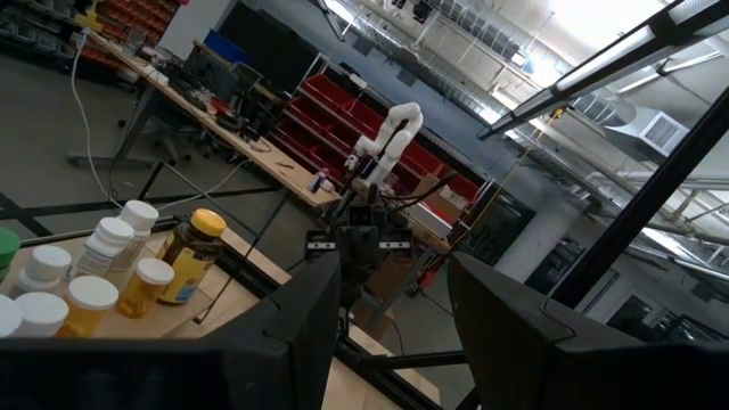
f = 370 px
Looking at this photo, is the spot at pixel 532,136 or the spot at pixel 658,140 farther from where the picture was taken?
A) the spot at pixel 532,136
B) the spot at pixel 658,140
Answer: A
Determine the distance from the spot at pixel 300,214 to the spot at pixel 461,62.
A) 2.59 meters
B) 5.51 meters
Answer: A
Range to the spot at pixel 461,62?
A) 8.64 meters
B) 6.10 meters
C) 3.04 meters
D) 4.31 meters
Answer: D
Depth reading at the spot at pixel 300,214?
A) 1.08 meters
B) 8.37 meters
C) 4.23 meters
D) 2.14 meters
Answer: C
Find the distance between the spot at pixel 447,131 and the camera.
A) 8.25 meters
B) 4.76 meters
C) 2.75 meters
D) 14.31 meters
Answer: B
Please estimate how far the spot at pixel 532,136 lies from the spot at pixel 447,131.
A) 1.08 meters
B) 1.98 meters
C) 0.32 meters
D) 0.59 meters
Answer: A
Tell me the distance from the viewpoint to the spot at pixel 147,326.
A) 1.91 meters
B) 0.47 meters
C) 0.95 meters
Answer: B
